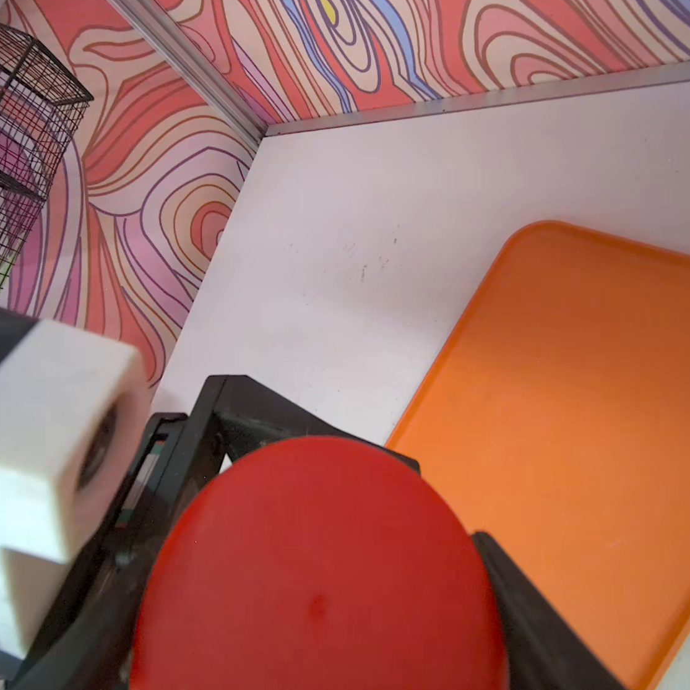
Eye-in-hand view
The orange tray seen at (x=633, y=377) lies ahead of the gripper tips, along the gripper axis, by 203 mm.
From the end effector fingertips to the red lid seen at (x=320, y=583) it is 31 mm.
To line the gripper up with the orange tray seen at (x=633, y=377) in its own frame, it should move 233 mm to the right and 88 mm down.
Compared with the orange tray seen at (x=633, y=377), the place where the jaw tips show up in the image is lower.
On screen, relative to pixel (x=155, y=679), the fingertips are higher.
